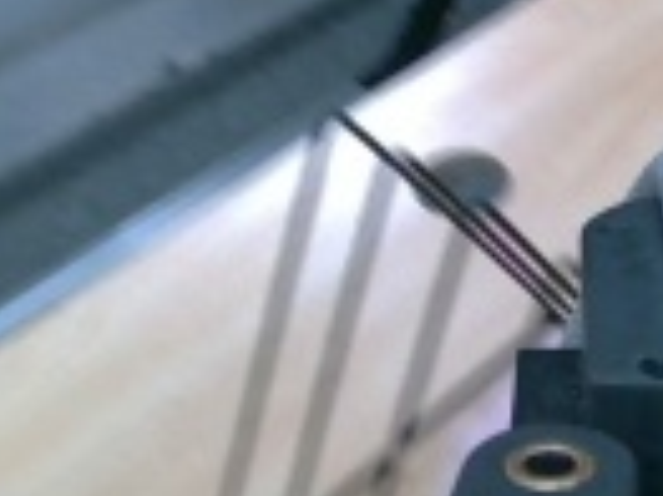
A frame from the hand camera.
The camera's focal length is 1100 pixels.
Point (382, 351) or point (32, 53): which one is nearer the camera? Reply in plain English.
Going with point (382, 351).

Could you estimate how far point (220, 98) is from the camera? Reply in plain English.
Roughly 159.3 cm.

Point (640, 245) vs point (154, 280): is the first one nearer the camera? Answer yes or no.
Yes

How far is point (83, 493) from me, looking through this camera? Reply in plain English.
Estimated at 46.7 cm.

